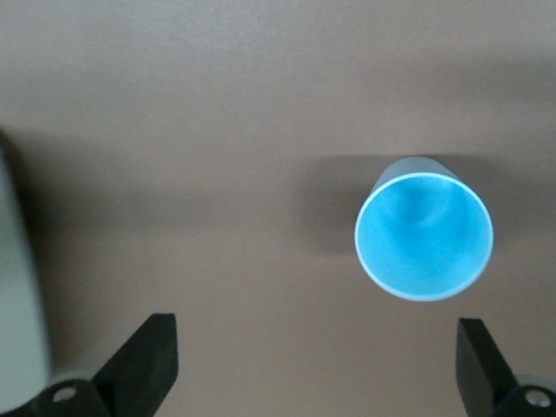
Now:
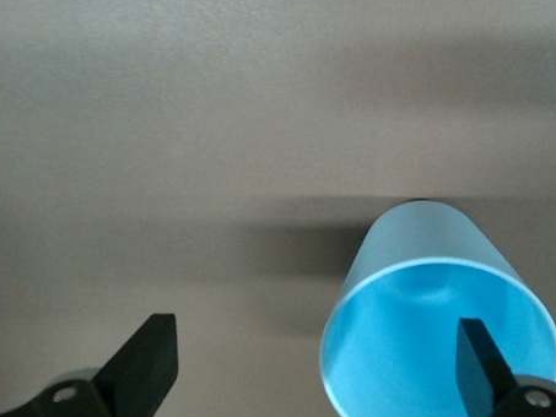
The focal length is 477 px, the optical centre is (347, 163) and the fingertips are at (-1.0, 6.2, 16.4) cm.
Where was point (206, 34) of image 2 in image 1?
[273, 49]
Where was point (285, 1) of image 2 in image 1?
[325, 29]
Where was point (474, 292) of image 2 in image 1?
[450, 216]
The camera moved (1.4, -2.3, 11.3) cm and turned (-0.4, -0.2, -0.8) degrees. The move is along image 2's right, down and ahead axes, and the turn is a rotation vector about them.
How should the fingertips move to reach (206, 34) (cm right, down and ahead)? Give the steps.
Same point in image 1: (273, 49)
Lens distortion: small
With the camera's turn undone = (273, 49) rotated by (0.4, 0.2, 0.8) degrees = (276, 45)
Parallax in x = 276 - 206 = 70 px
Pixels from centre = 276 - 347 = -71 px
Depth = (focal length · move right - pixels from centre · move ahead) / parallax = (477 · 1.4 - (-71) · 11.3) / 70 = (667.8 - (-802.3)) / 70 = 1470.1 / 70 = 21.0 cm
Right of the camera = (x - centre x) · depth / focal length = (206 - 347) · 21.0 / 477 = -6.2 cm
Down from the camera = (y - centre y) · depth / focal length = (34 - 163) · 21.0 / 477 = -5.7 cm
From the fingertips = (right, down, depth) - fingertips = (-6.2, -5.7, 21.0) - (-1.0, 6.2, 16.4) = (-5.2, -11.9, 4.6) cm
Would closing now pinch that exact spot? no
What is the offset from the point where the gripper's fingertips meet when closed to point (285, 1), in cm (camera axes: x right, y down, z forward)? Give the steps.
Same point in image 1: (325, 29)
Lens distortion: small
With the camera's turn undone = (325, 29) rotated by (0.4, 0.2, 0.8) degrees = (329, 25)
Parallax in x = 329 - 285 = 44 px
Pixels from centre = 329 - 347 = -18 px
Depth = (focal length · move right - pixels from centre · move ahead) / parallax = (477 · 1.4 - (-18) · 11.3) / 44 = (667.8 - (-203.4)) / 44 = 871.2 / 44 = 19.8 cm
Right of the camera = (x - centre x) · depth / focal length = (285 - 347) · 19.8 / 477 = -2.6 cm
Down from the camera = (y - centre y) · depth / focal length = (1 - 163) · 19.8 / 477 = -6.7 cm
From the fingertips = (right, down, depth) - fingertips = (-2.6, -6.7, 19.8) - (-1.0, 6.2, 16.4) = (-1.6, -12.9, 3.4) cm
Would closing now pinch that exact spot? no
